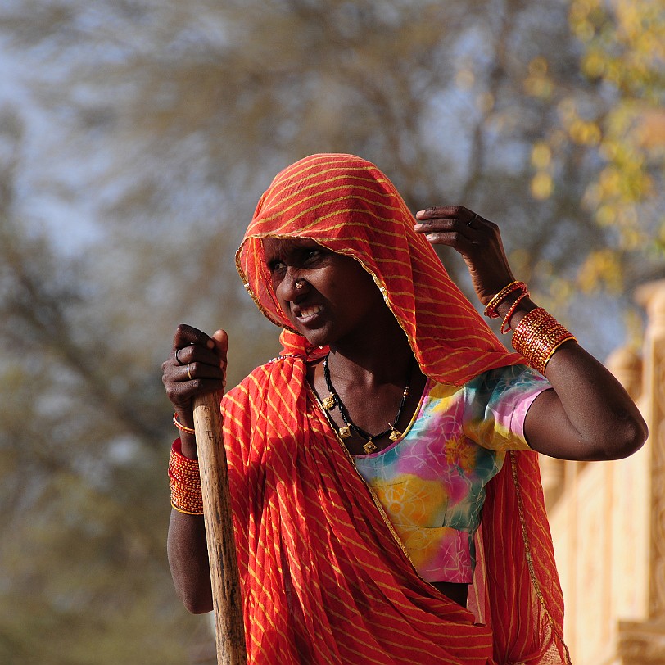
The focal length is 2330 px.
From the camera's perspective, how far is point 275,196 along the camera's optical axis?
550 cm

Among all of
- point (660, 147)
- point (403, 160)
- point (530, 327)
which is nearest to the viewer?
point (530, 327)

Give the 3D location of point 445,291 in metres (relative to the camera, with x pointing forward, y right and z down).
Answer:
(5.61, 0.27, -0.10)

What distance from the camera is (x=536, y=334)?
5336mm

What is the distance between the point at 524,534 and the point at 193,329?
1061 millimetres

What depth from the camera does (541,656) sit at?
5827 millimetres

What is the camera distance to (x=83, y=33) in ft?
125

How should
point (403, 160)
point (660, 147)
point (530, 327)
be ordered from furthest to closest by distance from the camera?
point (403, 160)
point (660, 147)
point (530, 327)

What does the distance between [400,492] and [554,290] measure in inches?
707

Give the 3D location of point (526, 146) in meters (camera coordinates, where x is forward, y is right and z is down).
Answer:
(34.49, 2.87, -2.76)

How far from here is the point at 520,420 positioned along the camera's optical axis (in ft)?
17.5

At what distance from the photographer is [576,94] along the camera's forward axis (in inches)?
1192

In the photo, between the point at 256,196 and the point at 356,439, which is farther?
the point at 256,196

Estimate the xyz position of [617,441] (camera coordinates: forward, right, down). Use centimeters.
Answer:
(507, 62, 24)

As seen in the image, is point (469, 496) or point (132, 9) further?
point (132, 9)

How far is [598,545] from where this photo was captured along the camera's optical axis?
1528 centimetres

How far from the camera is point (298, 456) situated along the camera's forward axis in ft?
18.5

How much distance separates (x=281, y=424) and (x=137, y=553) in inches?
1228

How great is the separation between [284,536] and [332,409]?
43 cm

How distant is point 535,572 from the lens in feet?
18.8

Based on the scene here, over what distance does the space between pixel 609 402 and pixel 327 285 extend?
0.74 m

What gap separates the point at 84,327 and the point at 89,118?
3.46m
